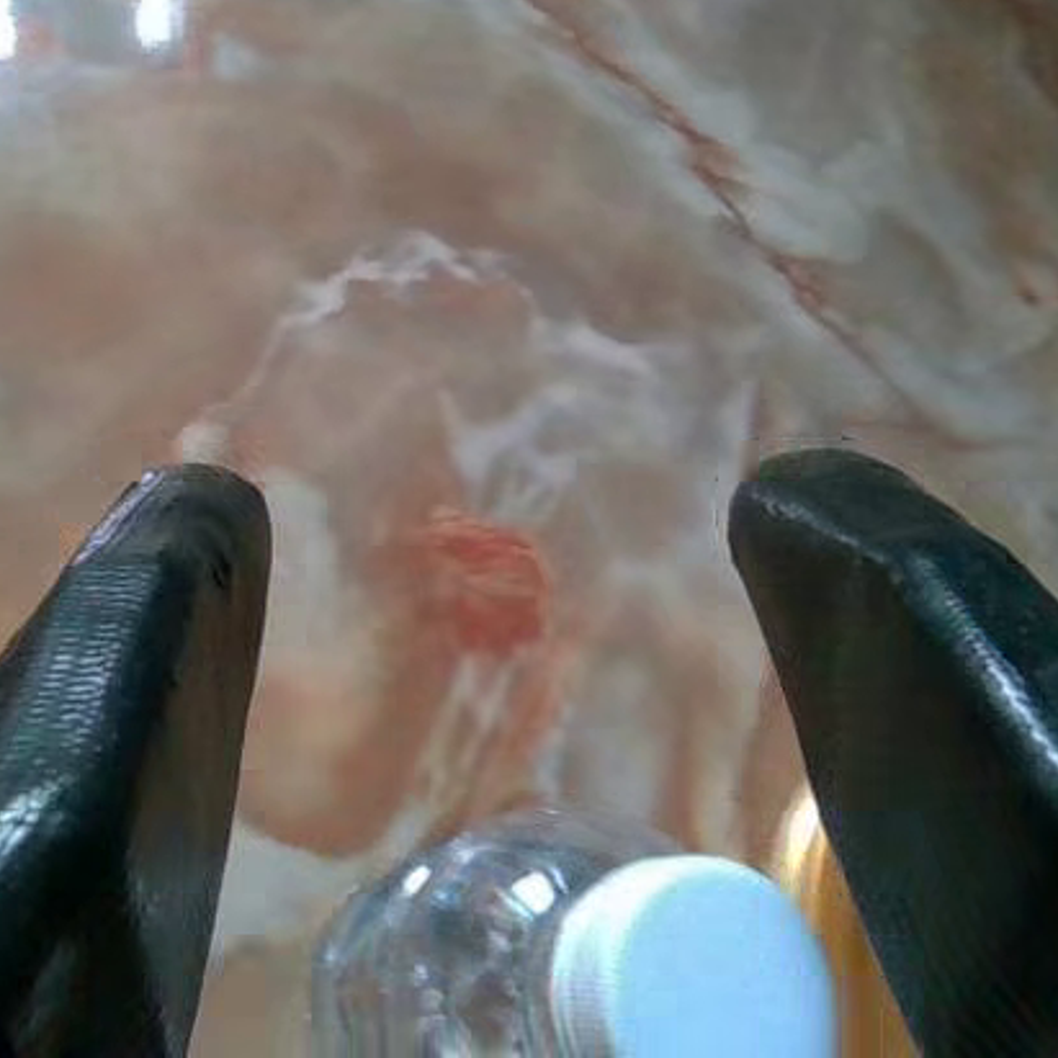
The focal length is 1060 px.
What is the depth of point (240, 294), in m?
0.30
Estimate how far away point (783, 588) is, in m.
0.10
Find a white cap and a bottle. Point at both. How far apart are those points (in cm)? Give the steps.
White cap: pixel (683, 956), depth ≈ 11.7 cm
Bottle: pixel (565, 982), depth ≈ 12.4 cm
Gap across the image ≈ 1.4 cm
Depth gap = 12.4 - 11.7 = 0.7 cm
Distance = √(gap across the image² + depth gap²) = √(1.4² + 0.7²) = 1.6 cm
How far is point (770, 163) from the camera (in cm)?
38.7
